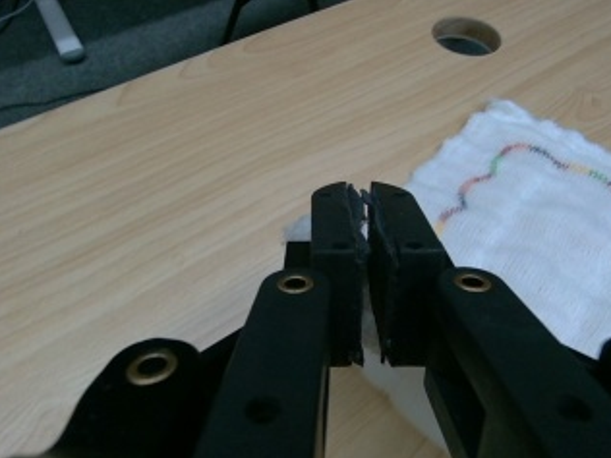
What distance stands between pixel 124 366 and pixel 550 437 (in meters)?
0.06

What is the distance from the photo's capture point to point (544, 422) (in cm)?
4.8

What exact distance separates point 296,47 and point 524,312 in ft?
0.87

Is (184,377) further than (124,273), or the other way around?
(124,273)

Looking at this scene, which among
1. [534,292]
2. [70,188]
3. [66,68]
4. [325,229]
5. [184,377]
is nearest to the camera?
[184,377]

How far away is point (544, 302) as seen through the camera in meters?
0.18

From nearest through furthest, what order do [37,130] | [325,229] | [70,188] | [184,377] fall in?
[184,377] < [325,229] < [70,188] < [37,130]

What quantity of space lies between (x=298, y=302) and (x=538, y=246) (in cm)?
17.1

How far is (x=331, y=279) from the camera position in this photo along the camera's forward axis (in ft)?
0.28

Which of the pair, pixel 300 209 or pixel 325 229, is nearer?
pixel 325 229

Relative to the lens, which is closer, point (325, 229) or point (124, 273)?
point (325, 229)

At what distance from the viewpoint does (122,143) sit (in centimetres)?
23.8

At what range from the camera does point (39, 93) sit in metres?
1.28

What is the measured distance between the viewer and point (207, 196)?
0.22 metres

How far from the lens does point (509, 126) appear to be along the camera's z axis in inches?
9.58

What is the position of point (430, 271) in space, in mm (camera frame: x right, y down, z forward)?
(25, 9, 84)

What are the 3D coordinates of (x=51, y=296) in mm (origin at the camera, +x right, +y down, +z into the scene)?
(-110, 29, 187)

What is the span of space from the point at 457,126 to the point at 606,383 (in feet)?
0.69

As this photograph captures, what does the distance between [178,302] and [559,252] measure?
180mm

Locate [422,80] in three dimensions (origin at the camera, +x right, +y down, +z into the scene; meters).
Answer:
(0.076, -0.097, 0.269)

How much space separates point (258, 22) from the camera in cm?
139.8

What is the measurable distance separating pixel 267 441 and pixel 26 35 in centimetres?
179.3

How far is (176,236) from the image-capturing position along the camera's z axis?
0.668ft
